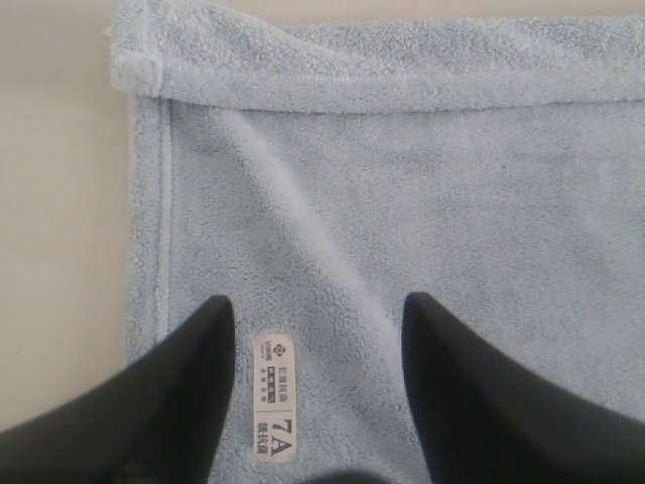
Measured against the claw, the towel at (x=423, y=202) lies right.
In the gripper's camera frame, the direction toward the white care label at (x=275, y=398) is down.
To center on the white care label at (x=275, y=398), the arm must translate left.
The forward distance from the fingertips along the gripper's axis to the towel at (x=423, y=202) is 0.155 m.
